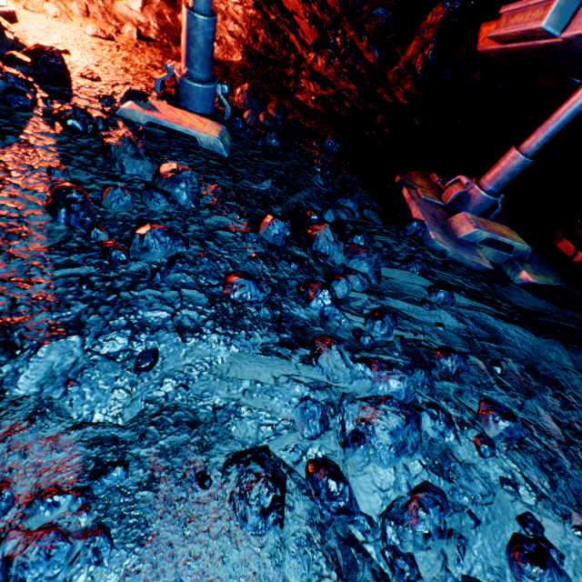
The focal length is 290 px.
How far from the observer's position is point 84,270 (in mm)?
1360

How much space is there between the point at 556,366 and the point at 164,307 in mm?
2995

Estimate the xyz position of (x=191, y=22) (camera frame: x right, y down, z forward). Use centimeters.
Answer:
(-78, -209, 227)

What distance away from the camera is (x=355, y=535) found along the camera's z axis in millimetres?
1172

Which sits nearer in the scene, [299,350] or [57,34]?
[299,350]

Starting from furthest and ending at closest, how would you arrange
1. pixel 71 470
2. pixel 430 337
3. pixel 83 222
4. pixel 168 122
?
pixel 168 122
pixel 430 337
pixel 83 222
pixel 71 470

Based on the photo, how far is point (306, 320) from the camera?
5.74 ft

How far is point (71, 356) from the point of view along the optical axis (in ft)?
3.74

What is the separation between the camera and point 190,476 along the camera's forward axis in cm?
106

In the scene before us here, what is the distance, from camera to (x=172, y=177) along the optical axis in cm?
186

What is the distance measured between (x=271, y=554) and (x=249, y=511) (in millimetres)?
147

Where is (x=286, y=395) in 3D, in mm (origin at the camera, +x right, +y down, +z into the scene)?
(-20, 506, 1413)

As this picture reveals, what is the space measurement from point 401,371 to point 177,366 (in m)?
1.18

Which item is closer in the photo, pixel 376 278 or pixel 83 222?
pixel 83 222

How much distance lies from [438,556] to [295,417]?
2.59 ft

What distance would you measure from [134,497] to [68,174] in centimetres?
171

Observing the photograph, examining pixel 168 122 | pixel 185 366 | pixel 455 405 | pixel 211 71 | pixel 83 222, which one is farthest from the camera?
pixel 211 71

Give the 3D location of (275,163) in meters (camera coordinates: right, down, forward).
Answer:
(-0.15, -1.20, 2.74)

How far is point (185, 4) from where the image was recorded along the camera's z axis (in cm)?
226

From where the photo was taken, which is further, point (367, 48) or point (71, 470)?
point (367, 48)

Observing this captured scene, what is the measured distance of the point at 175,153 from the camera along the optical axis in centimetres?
219

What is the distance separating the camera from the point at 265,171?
2578 millimetres

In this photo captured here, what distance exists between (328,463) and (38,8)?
17.0 ft
